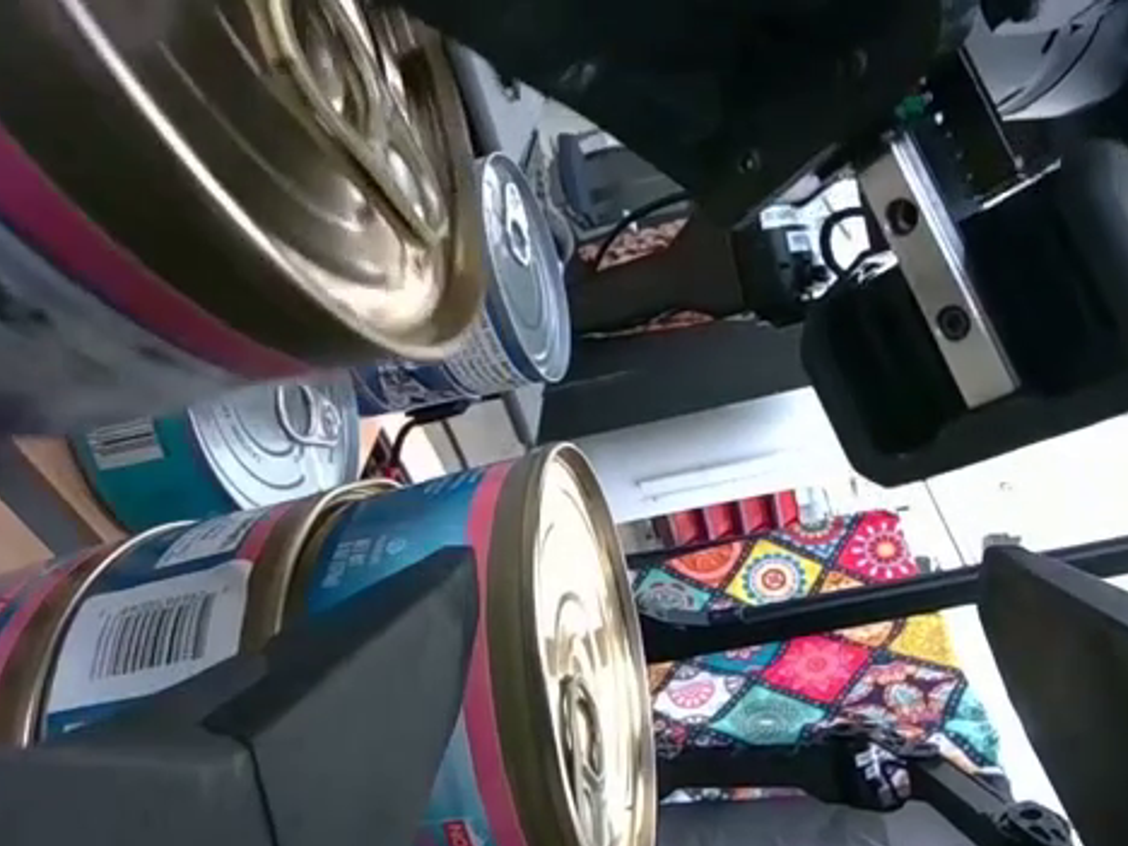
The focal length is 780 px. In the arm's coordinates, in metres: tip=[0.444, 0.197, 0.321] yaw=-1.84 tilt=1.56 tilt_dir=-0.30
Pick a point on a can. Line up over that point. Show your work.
Can: at (256, 449)
Going straight down, the gripper lands at: (540, 623)
Offset right in the picture ≈ -0.011 m
Offset up in the picture ≈ 0.097 m
Picture right, in the arm's axes = (cos(yaw), sin(yaw)) = (cos(-1.84), sin(-1.84)) = (-0.266, -0.964)
Picture up, in the arm's axes = (-sin(yaw), cos(yaw)) = (0.964, -0.266)
Move = offset right × picture right + offset up × picture up = -0.011 × (-0.266, -0.964) + 0.097 × (0.964, -0.266) = (0.096, -0.015) m
New position = tip + move = (0.444, 0.197) + (0.096, -0.015) = (0.540, 0.182) m
Length of the move = √(0.096² + (-0.015)²) = 0.097 m
Already lined up (within 0.02 m)? 0.097 ≥ 0.02, so no
